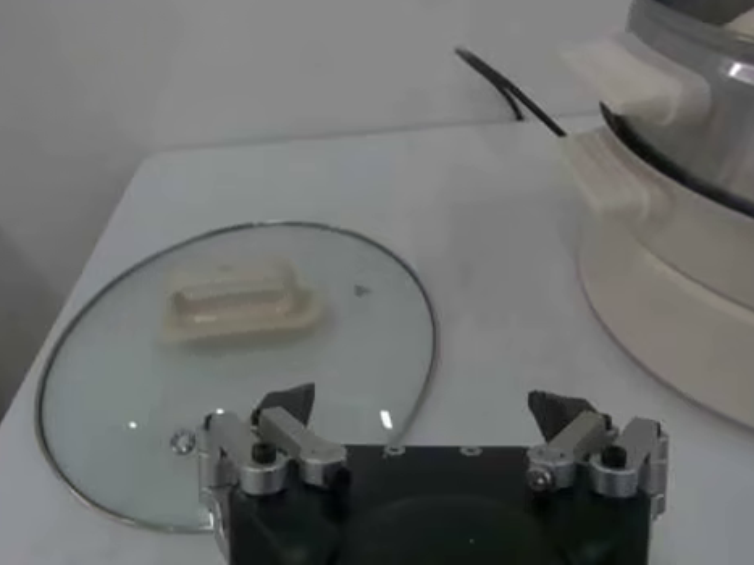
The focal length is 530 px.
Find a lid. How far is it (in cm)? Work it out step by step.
Location: (268, 307)
Edge pixels: (46, 453), (419, 282)
Span in pixels = √((419 - 46)² + (453 - 282)²) = 410 px
Real span ≈ 28.4 cm
Distance from the camera = focal length × real span / span in pixels = 530 × 28.4 / 410 = 36.7 cm
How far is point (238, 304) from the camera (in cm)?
37.4
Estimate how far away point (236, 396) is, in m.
0.358
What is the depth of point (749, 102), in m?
0.247
